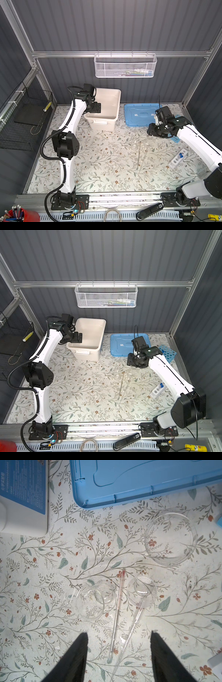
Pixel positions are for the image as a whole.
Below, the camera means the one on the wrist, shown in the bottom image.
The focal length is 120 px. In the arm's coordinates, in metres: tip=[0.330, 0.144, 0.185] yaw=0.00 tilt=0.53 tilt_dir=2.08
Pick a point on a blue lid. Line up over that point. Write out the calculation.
Blue lid: pixel (140, 481)
Spot straight below the gripper: (140, 592)
Offset right in the picture ≈ 0.001 m
Offset up in the picture ≈ 0.211 m
Picture right, in the arm's axes = (cos(yaw), sin(yaw)) = (cos(0.00), sin(0.00)) = (1.000, 0.000)
Picture up, in the arm's axes = (-sin(yaw), cos(yaw)) = (0.000, 1.000)
Move = offset right · picture right + offset up · picture up = 0.001 · (1.000, 0.000) + 0.211 · (0.000, 1.000) = (0.001, 0.211) m
New position = tip + move = (0.330, 0.144) + (0.001, 0.211) = (0.331, 0.355) m
Length of the move = √(0.001² + 0.211²) = 0.211 m
Already lined up (within 0.02 m)? 0.211 ≥ 0.02, so no
